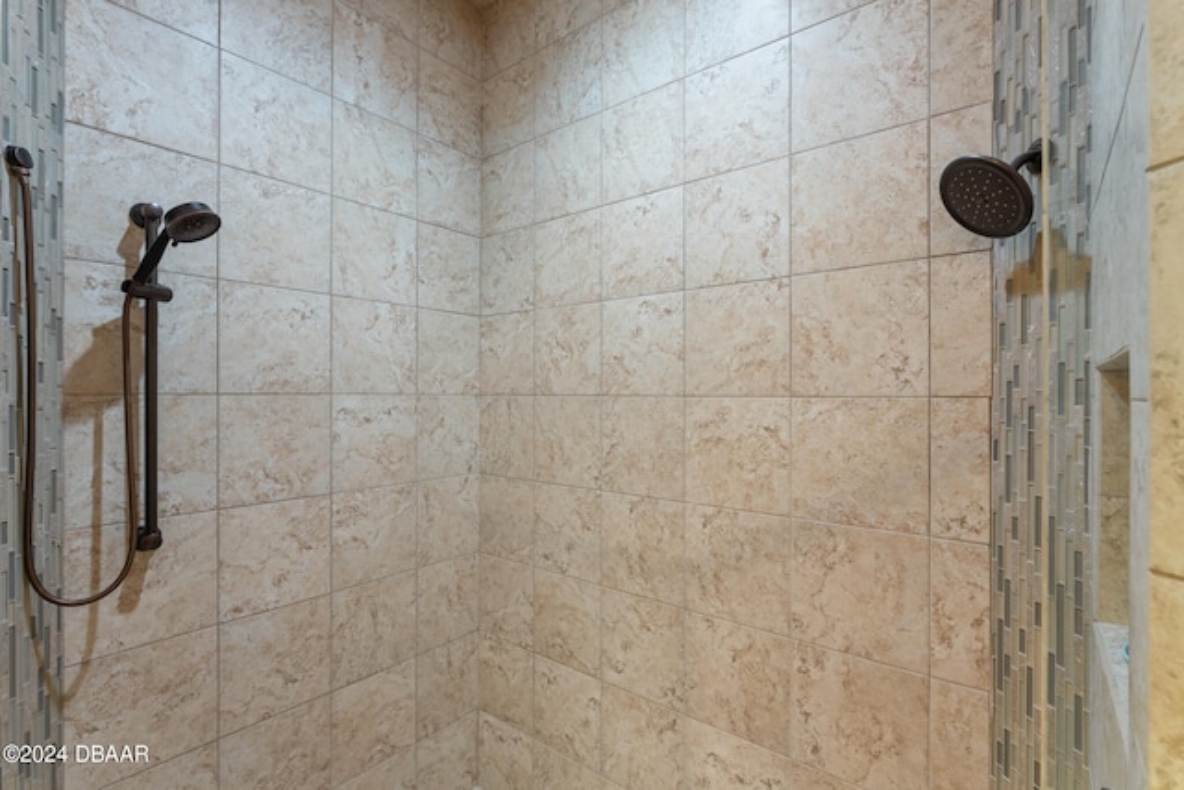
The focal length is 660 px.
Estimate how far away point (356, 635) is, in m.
1.949
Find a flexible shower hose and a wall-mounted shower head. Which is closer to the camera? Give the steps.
Flexible shower hose: pixel (32, 420), depth ≈ 135.5 cm
Wall-mounted shower head: pixel (990, 193), depth ≈ 119.1 cm
Depths: 119.1 < 135.5
Closer: wall-mounted shower head
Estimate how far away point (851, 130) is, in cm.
151.7
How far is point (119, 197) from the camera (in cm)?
151.2
